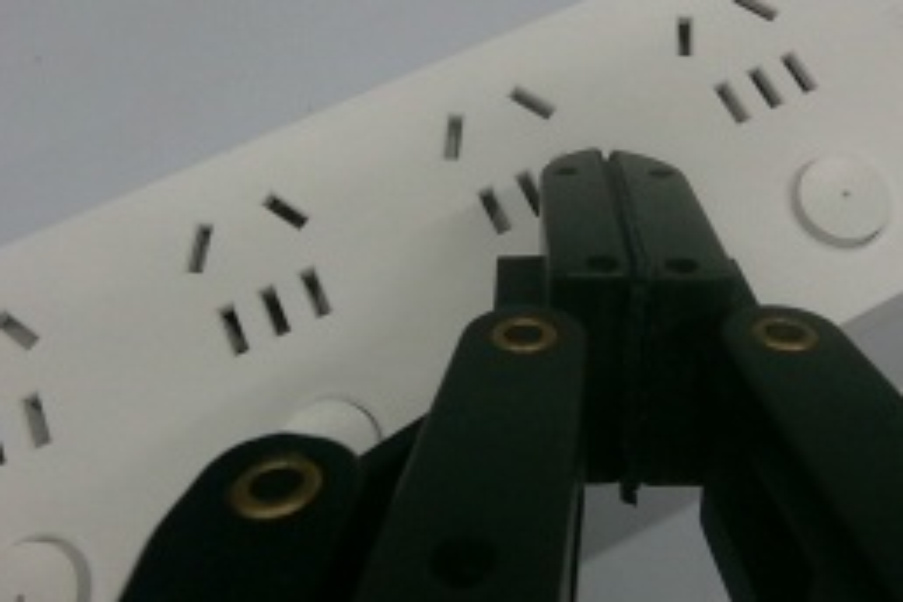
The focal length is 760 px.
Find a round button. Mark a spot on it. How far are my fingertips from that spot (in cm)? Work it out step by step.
Where the fingertips would meet: pixel (622, 295), depth: about 11.2 cm
Round button: pixel (845, 204), depth: about 11.3 cm
Ahead = object depth - fingertip depth = 11.3 - 11.2 = 0.1 cm
Right of the fingertips: about 3.4 cm
Down from the fingertips: about -1.4 cm
Straight-line distance = sqrt(ahead^2 + right^2 + down^2) = sqrt(0.1^2 + 3.4^2 + (-1.4)^2) = 3.7 cm
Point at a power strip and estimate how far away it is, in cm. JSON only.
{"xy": [817, 68], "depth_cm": 12.3}
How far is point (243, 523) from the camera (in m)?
0.058
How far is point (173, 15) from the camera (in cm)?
16.6
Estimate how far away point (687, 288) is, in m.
0.080
